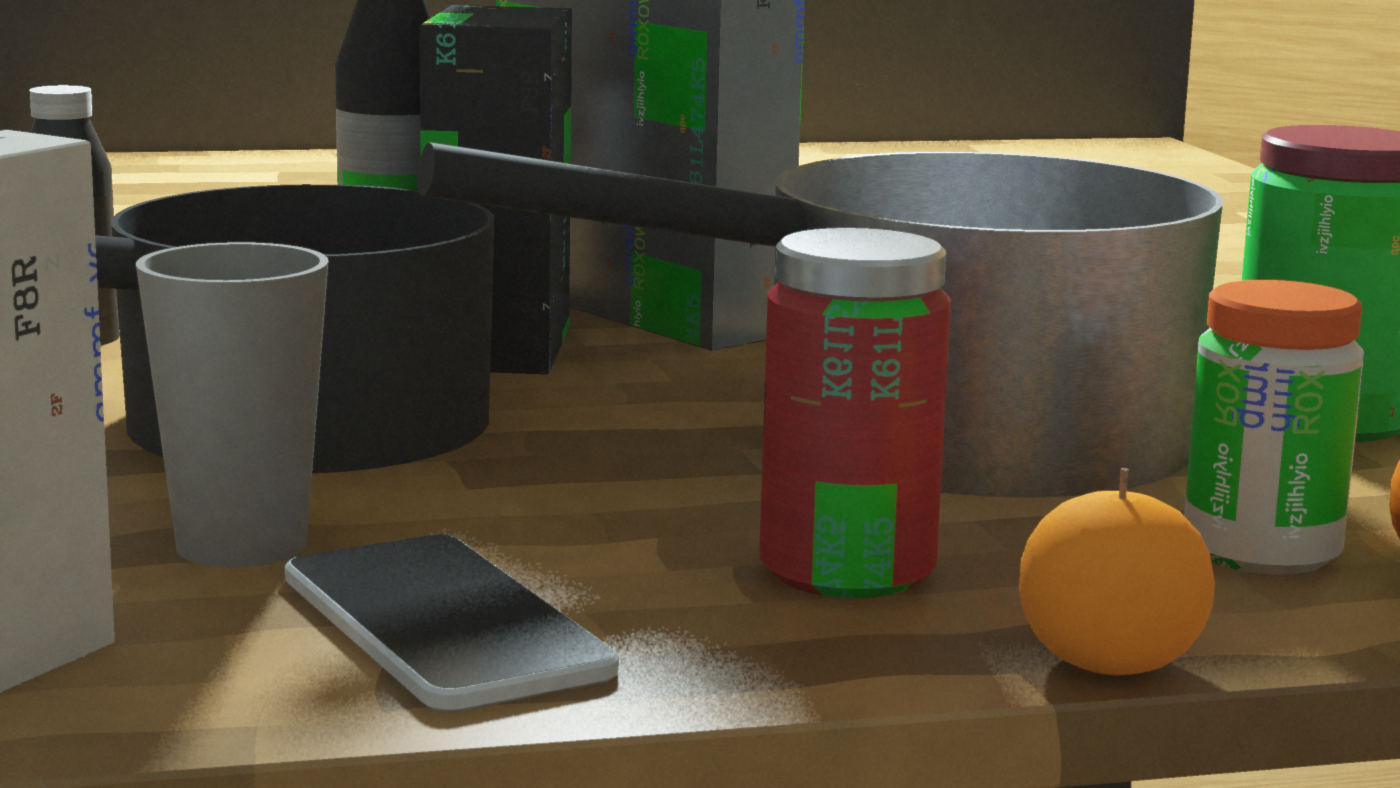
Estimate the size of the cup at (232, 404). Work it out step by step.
Real size ~ 12.6 cm
Edges: (232, 243), (232, 566)
Apparent size = 566 - 243 = 323 px
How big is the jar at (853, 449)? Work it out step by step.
Real size ~ 13.7 cm
Edges: (849, 597), (861, 228)
Apparent size = sqrt((861 - 849)**2 + (597 - 228)**2) = 369 px
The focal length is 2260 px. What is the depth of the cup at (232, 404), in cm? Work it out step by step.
Depth = focal length * real size / apparent size = 2260 * 12.6 / 323 = 88.2 cm
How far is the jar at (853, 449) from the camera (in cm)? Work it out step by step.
Depth = focal length * real size / apparent size = 2260 * 13.7 / 369 = 83.9 cm
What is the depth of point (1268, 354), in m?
0.85
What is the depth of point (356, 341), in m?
0.95
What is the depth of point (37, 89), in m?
1.15
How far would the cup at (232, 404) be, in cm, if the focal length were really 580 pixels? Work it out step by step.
Depth = focal length * real size / apparent size = 580 * 12.6 / 323 = 22.6 cm
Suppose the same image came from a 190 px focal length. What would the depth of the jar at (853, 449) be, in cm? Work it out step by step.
Depth = focal length * real size / apparent size = 190 * 13.7 / 369 = 7.1 cm
